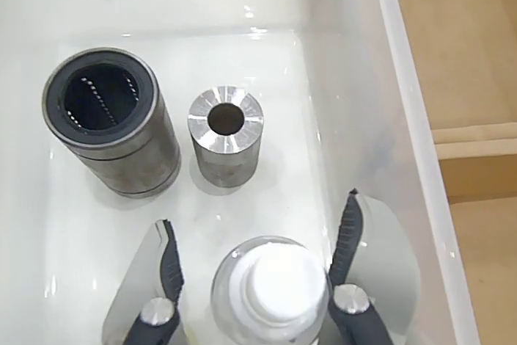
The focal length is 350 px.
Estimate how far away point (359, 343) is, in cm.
7.8
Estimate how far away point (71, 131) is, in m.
0.150
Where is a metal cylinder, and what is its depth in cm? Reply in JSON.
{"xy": [105, 106], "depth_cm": 18.8}
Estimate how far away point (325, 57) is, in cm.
22.1
